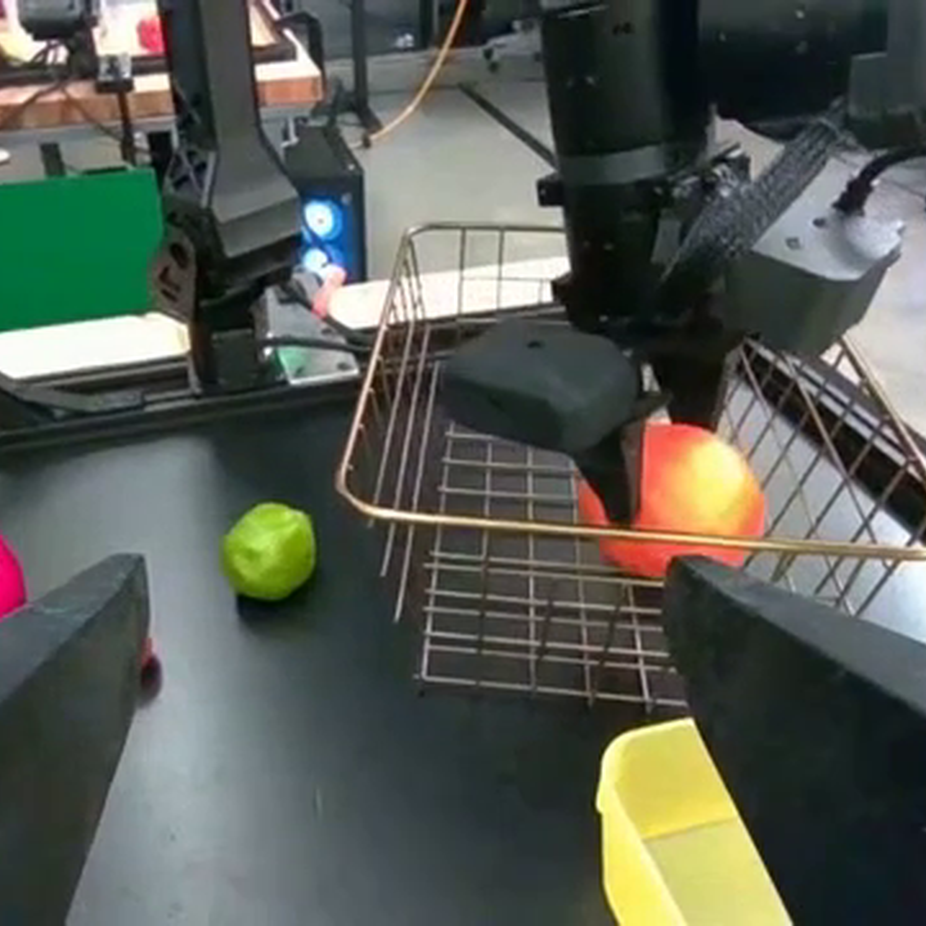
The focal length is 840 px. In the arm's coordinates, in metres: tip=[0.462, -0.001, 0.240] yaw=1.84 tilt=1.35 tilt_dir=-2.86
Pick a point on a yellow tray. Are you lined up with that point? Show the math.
Yellow tray: at (688, 878)
Going straight down, the gripper lands: below the image
Gap right in the image: about 0.103 m
Gap up in the image: about 0.092 m
Image right, in the arm's axes = (cos(yaw), sin(yaw)) = (cos(1.84), sin(1.84)) = (-0.266, 0.964)
Image up, in the arm's axes = (-sin(yaw), cos(yaw)) = (-0.964, -0.266)
Move = gap right * image right + gap up * image up = 0.103 * (-0.266, 0.964) + 0.092 * (-0.964, -0.266) = (-0.116, 0.075) m
Goal = tip + move = (0.462, -0.001) + (-0.116, 0.075) = (0.346, 0.074) m
Length of the move = sqrt((-0.116)^2 + 0.075^2) = 0.138 m
Lined up (within 0.02 m)? 0.138 >= 0.02, so no
